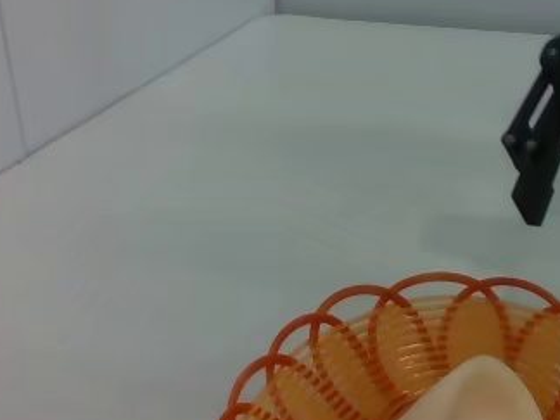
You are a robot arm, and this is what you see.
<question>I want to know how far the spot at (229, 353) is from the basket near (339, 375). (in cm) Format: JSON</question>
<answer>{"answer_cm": 8.8}</answer>
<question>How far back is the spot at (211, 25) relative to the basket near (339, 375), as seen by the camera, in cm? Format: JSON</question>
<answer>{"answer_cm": 50.0}</answer>
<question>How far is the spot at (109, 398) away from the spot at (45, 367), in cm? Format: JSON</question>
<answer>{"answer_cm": 4.0}</answer>
